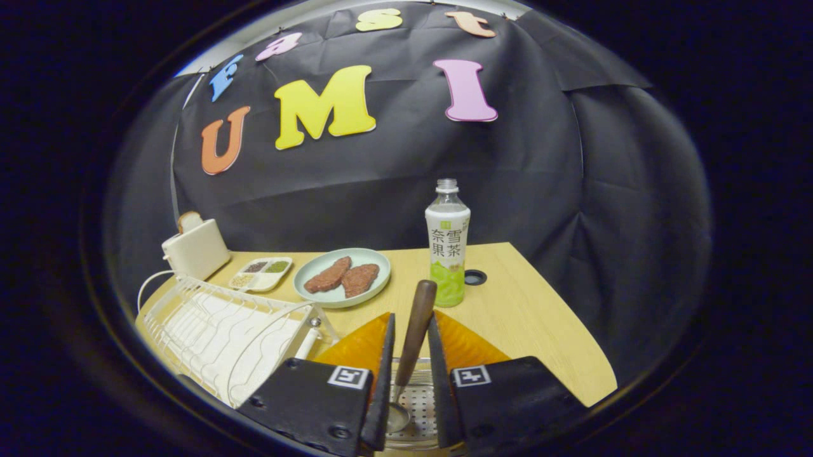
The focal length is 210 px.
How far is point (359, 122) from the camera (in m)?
0.497
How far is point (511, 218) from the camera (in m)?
0.601
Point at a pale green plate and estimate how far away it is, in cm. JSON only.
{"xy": [342, 293], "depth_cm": 35.1}
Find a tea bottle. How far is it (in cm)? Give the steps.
Pixel: (448, 247)
Edges: (429, 243), (466, 243)
Span in the image = 466 − 429 = 37 px
Actual span ≈ 4.9 cm
Distance from the camera = focal length × actual span / span in the image = 210 × 4.9 / 37 = 27.8 cm
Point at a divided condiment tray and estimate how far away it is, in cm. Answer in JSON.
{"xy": [262, 273], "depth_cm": 41.4}
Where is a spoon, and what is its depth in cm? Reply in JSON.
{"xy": [416, 323], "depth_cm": 12.8}
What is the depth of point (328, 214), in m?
0.604
